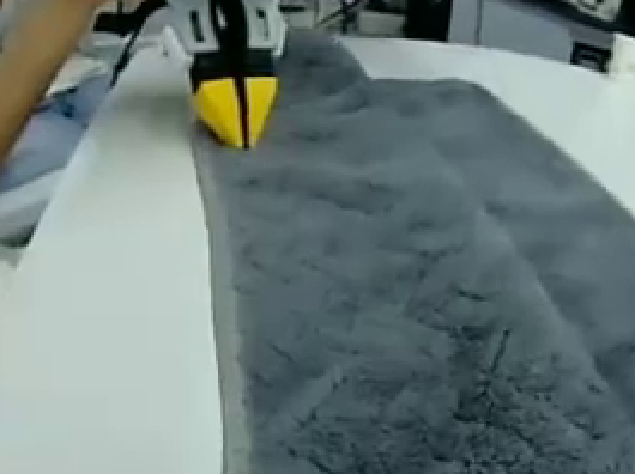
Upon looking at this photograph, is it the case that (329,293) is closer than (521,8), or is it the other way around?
(329,293)

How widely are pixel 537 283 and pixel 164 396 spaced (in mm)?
158

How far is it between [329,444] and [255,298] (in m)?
0.076

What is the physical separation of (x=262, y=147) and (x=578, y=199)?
7.80 inches

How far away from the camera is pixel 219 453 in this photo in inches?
5.53

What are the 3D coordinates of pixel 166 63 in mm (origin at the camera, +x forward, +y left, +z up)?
(545, 169, 207)

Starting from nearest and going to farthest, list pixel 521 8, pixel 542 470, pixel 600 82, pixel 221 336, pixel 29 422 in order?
1. pixel 542 470
2. pixel 29 422
3. pixel 221 336
4. pixel 600 82
5. pixel 521 8

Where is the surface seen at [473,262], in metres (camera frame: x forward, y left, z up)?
(0.214, -0.067, -0.009)

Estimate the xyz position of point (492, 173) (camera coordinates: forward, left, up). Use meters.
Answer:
(0.303, -0.107, 0.043)

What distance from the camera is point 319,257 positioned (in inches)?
8.58

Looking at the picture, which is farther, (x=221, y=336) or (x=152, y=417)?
(x=221, y=336)

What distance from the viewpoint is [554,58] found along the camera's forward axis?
206.2cm

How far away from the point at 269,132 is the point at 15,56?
25.6 cm

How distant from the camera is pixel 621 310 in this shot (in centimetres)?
20.0

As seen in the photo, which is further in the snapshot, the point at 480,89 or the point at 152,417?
the point at 480,89

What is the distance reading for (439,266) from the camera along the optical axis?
8.24 inches

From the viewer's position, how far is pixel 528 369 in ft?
0.514

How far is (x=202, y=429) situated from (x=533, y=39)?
8.215 ft

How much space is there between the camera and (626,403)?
0.499ft

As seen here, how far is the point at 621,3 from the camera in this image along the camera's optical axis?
9.992 ft

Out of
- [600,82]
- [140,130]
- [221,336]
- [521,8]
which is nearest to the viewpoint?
[221,336]

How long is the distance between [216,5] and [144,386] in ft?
0.869

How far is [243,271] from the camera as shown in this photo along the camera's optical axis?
0.698 ft
